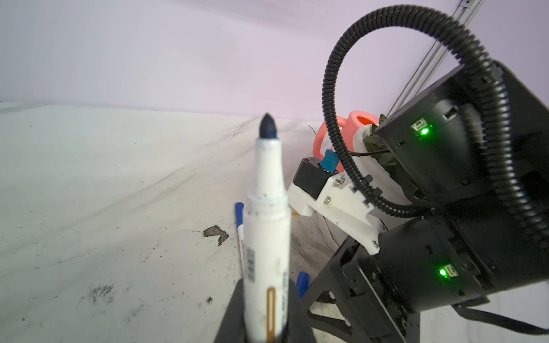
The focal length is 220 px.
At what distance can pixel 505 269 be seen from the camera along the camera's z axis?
0.116 m

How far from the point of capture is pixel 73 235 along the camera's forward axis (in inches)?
8.88

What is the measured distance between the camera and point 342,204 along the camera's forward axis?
17.5cm

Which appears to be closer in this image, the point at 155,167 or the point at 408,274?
the point at 408,274

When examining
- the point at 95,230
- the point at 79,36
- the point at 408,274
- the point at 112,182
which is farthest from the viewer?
the point at 79,36

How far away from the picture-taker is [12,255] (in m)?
0.197

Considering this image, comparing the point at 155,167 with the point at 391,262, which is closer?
the point at 391,262

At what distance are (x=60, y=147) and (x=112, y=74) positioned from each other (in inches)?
5.31

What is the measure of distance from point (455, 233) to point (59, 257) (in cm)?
32.4

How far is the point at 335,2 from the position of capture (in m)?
0.424

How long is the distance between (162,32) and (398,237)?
1.351 feet

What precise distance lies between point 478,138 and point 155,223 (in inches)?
11.63

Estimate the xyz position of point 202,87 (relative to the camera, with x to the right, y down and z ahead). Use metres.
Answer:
(-0.141, -0.155, 0.425)

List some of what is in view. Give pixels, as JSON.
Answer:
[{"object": "uncapped pen", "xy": [266, 218]}]

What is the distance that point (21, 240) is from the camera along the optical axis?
0.208m

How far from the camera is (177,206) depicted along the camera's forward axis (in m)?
0.289

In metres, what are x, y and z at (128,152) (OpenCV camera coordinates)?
(-0.221, -0.027, 0.325)

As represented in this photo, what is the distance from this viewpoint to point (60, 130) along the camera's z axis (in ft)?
1.023
